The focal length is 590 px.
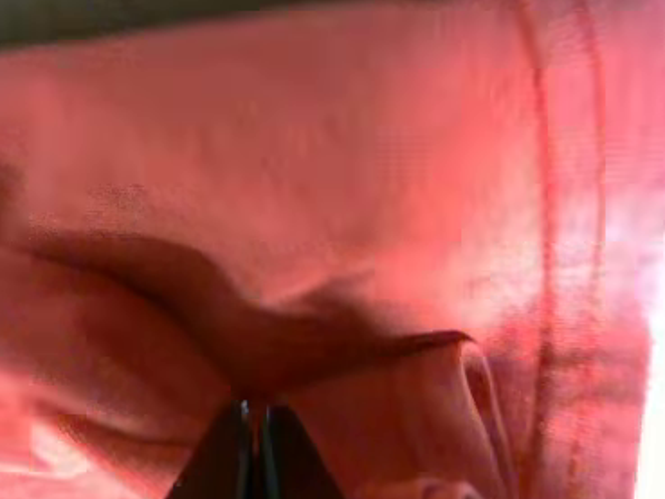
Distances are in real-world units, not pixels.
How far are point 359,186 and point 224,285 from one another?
0.113 ft

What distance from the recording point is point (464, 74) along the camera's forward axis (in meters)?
0.095

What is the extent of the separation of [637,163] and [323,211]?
52mm

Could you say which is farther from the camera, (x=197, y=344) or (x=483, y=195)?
(x=197, y=344)

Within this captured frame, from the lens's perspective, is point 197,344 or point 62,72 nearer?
point 62,72

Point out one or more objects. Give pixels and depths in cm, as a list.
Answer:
- stitched hem (566,238): 10.8 cm

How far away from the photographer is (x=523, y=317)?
4.53 inches

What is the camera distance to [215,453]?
0.242ft

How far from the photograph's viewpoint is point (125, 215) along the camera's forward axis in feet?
0.357

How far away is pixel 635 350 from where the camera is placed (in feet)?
0.387

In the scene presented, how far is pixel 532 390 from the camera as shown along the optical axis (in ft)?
0.398

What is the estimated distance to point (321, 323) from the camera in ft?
0.389

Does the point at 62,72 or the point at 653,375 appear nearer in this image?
the point at 62,72

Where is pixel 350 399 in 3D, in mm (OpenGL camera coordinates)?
(3, -30, -123)

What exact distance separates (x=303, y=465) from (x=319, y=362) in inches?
2.06

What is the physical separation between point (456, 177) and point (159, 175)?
0.053 m

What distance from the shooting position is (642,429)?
12.7cm

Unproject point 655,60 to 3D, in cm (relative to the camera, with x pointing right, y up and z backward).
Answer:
(4.9, 2.9, -9.6)
